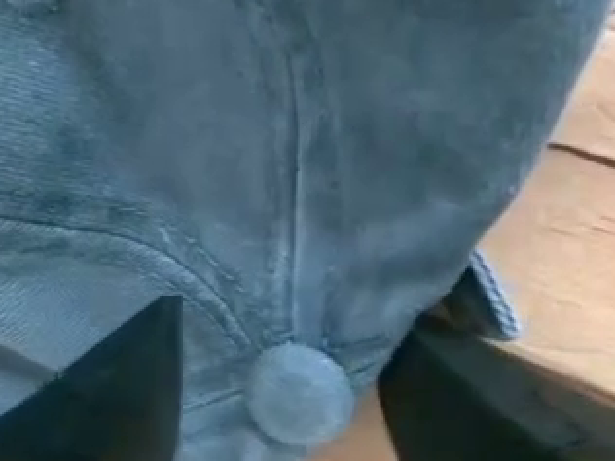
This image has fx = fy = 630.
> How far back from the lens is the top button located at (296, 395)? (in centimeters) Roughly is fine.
Approximately 10 centimeters.
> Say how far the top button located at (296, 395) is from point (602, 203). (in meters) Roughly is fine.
About 0.05 meters, straight-line.
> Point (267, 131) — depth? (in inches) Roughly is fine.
It's about 3 inches away.
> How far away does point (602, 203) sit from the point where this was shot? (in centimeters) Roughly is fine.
Around 10 centimeters.
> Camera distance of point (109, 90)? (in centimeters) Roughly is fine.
Somewhere near 9 centimeters.
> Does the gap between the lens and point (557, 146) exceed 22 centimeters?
No.
